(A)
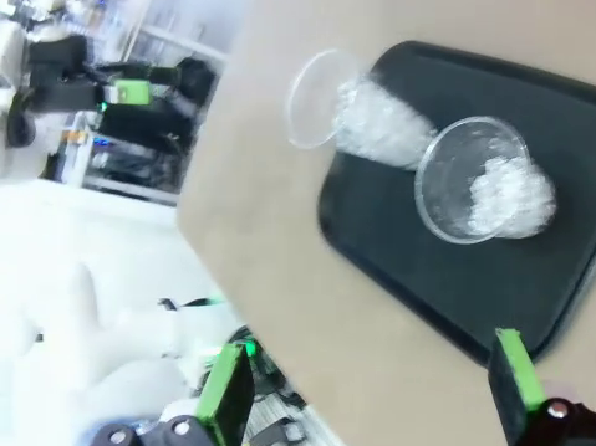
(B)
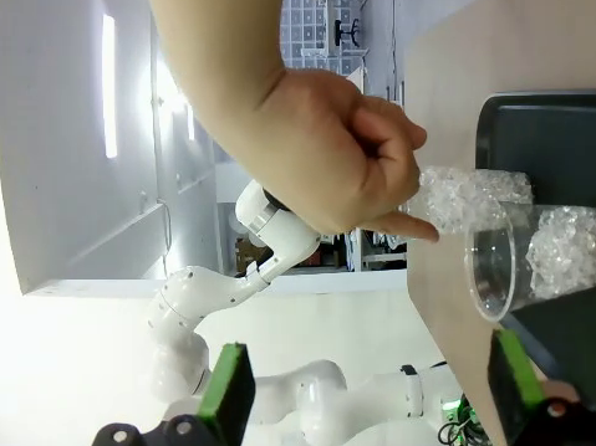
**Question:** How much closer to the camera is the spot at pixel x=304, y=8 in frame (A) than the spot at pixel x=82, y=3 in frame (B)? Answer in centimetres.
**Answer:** 123.9 centimeters

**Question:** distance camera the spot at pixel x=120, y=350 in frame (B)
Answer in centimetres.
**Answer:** 113.4 centimeters

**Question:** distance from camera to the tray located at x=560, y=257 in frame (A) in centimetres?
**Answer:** 33.5 centimeters

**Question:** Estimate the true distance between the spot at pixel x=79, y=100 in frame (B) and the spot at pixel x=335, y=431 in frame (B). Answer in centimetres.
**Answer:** 211.9 centimeters

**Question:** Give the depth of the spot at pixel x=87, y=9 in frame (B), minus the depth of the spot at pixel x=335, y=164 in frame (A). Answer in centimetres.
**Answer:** 146.7 centimeters

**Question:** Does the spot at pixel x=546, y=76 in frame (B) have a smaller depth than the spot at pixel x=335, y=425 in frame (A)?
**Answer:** yes

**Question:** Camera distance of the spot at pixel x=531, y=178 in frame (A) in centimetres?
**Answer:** 30.8 centimeters

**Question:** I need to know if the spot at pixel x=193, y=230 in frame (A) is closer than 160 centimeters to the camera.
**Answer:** yes

